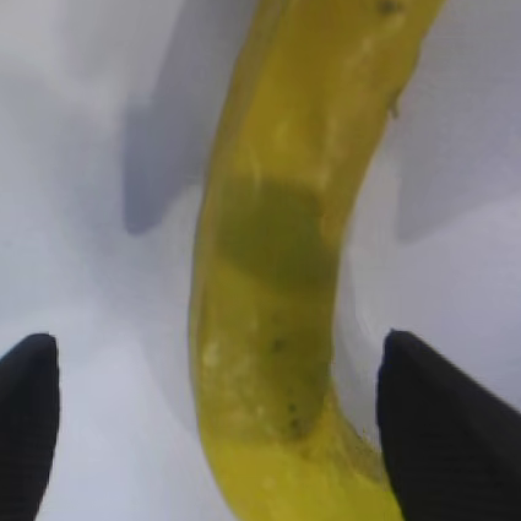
Prompt: The banana at pixel x=346, y=15: offset from the fingertips, in the hand frame?
Response: 0.9 inches to the right, 2.7 inches up, 0.5 inches forward.

